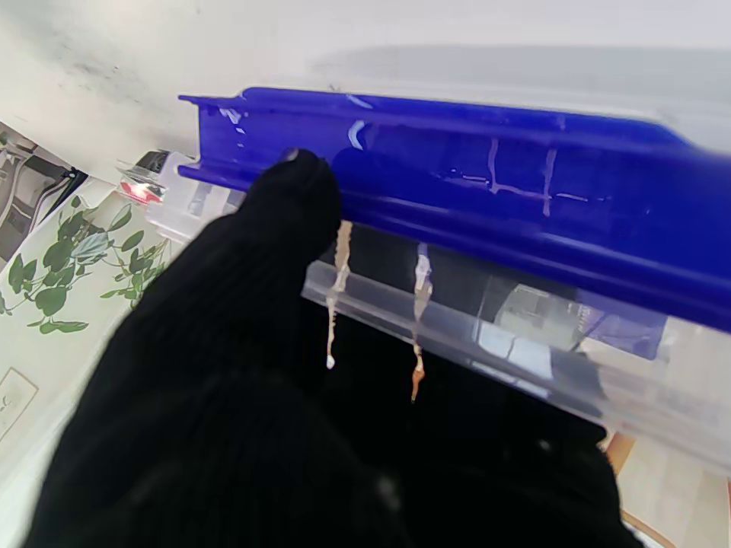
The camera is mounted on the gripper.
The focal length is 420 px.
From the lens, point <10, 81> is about 37.3 centimeters away.
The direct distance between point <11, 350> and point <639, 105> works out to 111.2 centimeters.
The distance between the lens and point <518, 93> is 13.6 centimeters.
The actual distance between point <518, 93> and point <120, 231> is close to 96.9 centimeters.
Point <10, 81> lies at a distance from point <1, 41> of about 10.6 centimeters.
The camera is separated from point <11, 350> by 84.1 centimeters.
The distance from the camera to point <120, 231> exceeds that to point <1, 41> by 61.0 centimeters.
